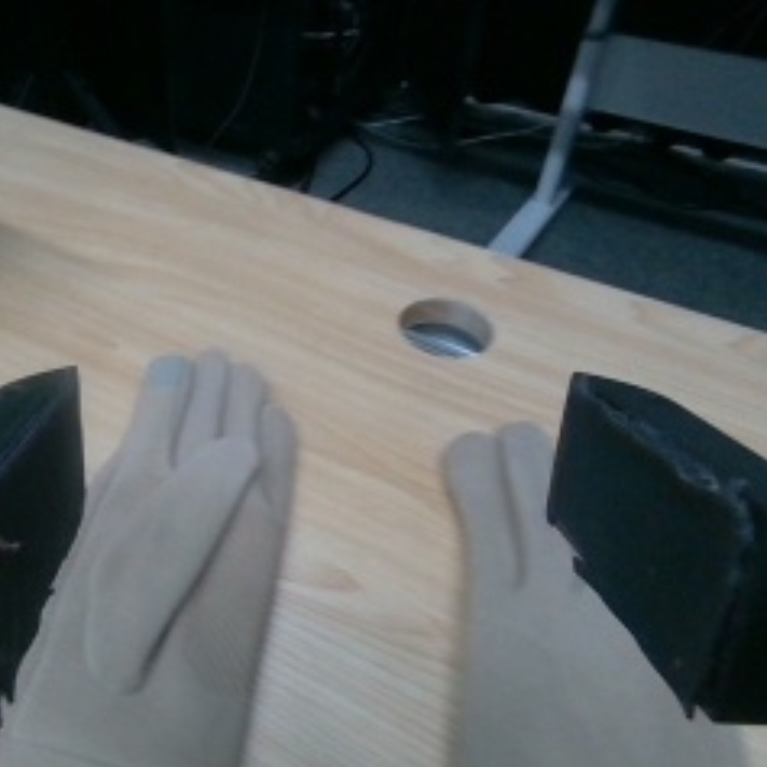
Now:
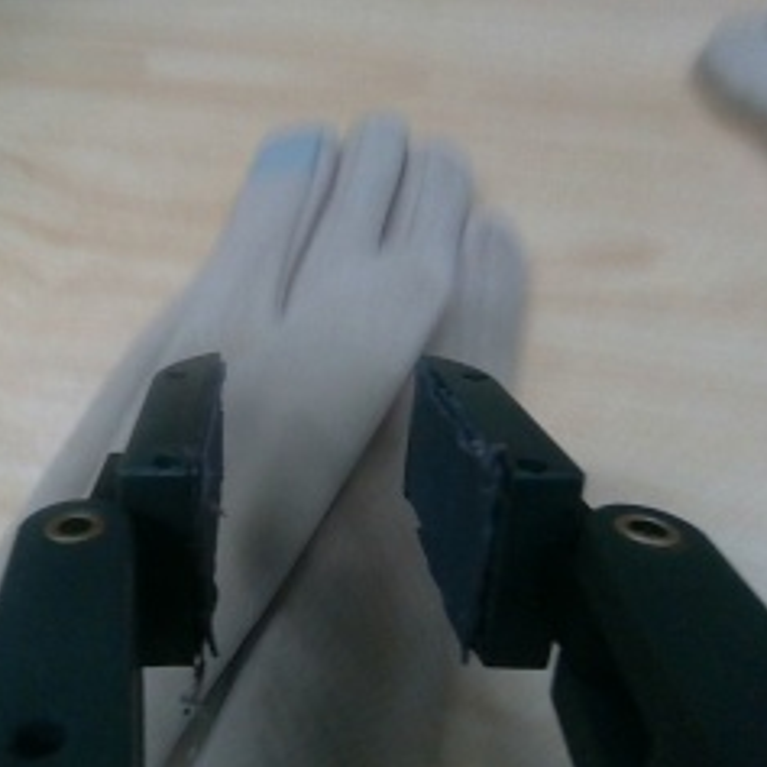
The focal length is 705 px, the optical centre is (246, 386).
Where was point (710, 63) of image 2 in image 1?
[450, 457]
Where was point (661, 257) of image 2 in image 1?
[359, 588]
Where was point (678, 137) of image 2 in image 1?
[411, 504]
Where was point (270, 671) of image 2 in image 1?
out of view
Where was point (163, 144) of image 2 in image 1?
[103, 417]
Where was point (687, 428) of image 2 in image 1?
[317, 706]
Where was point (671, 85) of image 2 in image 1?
[427, 463]
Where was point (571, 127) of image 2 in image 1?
[352, 478]
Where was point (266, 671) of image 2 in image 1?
out of view
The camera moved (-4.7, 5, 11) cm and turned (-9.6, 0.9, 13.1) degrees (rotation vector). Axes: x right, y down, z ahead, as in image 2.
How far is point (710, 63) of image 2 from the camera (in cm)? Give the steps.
In image 1: (450, 457)
Lens distortion: small
Corrected for the turn = (450, 457) rotated by (9.6, -0.9, -13.1) degrees = (436, 293)
Disparity in x = 436 − 710 = -274 px
Pixels from centre = 436 − 246 = 190 px
Depth = (focal length × move right − pixels from centre × move ahead) / disparity = (705 × (-4.7) − 190 × 11) / (-274) = (-3313.5 − 2090) / (-274) = -5403.5 / (-274) = 19.7 cm
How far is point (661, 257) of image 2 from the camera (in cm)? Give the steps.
In image 1: (359, 588)
Lens distortion: small
Corrected for the turn = (359, 588) rotated by (9.6, -0.9, -13.1) degrees = (373, 437)
Disparity in x = 373 − 661 = -288 px
Pixels from centre = 373 − 246 = 127 px
Depth = (focal length × move right − pixels from centre × move ahead) / disparity = (705 × (-4.7) − 127 × 11) / (-288) = (-3313.5 − 1397) / (-288) = -4710.5 / (-288) = 16.4 cm
